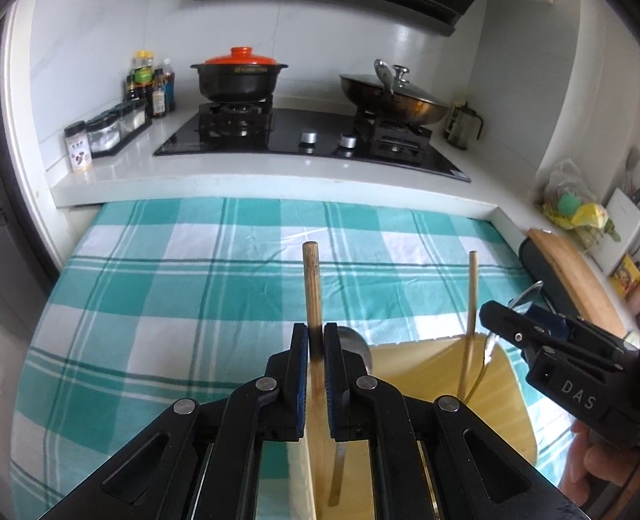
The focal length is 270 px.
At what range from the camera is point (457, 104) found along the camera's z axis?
2.657 ft

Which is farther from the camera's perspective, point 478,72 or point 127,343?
point 478,72

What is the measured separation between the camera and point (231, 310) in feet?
0.97

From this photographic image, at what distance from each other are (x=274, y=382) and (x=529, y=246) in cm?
58.1

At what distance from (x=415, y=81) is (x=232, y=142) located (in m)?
0.76

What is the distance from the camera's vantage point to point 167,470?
40 millimetres

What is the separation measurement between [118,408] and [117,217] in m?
0.34

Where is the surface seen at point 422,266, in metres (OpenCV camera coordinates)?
(0.165, 0.010, 0.406)

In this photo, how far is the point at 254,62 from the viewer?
478 millimetres

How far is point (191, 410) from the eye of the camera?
0.06 metres

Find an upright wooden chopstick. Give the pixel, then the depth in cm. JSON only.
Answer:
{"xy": [313, 289], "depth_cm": 12.9}

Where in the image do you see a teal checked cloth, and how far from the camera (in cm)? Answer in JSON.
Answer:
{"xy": [212, 280], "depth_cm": 32.2}

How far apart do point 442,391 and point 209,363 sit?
0.22 meters

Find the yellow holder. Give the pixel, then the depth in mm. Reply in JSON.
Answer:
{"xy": [500, 405], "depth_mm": 143}

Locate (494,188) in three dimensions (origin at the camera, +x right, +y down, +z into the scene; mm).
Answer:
(496, -205, 618)

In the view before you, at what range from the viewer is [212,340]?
0.867 ft

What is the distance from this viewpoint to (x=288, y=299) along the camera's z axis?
321 mm

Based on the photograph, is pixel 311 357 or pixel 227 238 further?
pixel 227 238

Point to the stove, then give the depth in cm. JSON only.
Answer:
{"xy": [311, 138], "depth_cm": 52.7}

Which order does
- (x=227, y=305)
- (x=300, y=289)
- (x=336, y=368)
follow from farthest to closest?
1. (x=300, y=289)
2. (x=227, y=305)
3. (x=336, y=368)

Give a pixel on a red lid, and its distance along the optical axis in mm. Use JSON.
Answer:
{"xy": [240, 59], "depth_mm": 468}

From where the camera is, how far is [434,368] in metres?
0.17
